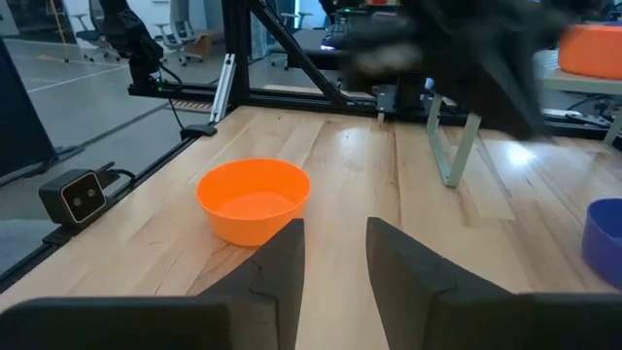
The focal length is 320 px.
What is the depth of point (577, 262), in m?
0.312
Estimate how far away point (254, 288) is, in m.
0.060
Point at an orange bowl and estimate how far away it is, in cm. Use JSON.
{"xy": [254, 191], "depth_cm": 39.1}
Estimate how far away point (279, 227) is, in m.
0.308
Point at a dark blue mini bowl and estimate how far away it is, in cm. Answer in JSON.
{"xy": [601, 247], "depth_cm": 29.0}
